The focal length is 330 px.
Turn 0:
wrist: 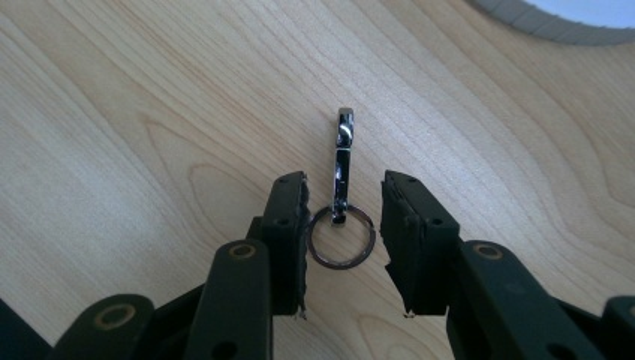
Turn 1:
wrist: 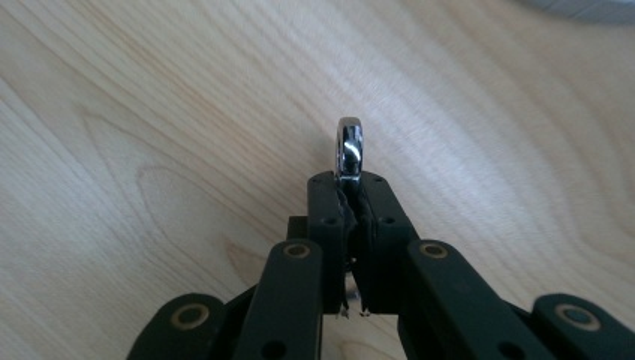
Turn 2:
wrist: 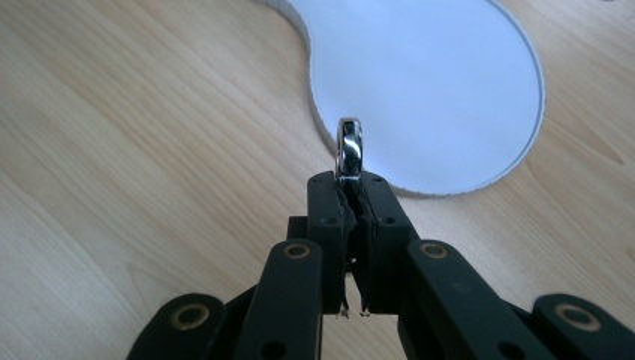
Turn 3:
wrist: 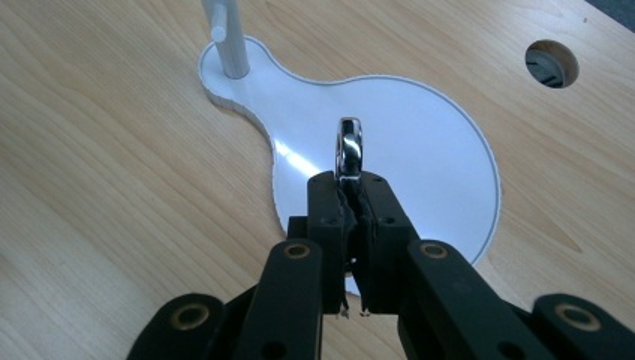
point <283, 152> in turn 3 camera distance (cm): 23.7
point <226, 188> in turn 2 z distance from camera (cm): 21.4
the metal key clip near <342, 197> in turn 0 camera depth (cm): 13.0
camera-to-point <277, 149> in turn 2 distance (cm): 22.2
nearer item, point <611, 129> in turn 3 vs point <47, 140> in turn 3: point <47, 140> in turn 3
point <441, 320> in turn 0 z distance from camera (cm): 14.5
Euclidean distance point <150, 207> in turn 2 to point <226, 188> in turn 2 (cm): 5.0
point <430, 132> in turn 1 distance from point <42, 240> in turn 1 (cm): 14.8
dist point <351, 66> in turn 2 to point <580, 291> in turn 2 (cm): 21.9
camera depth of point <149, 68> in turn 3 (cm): 26.1
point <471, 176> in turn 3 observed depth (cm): 24.4
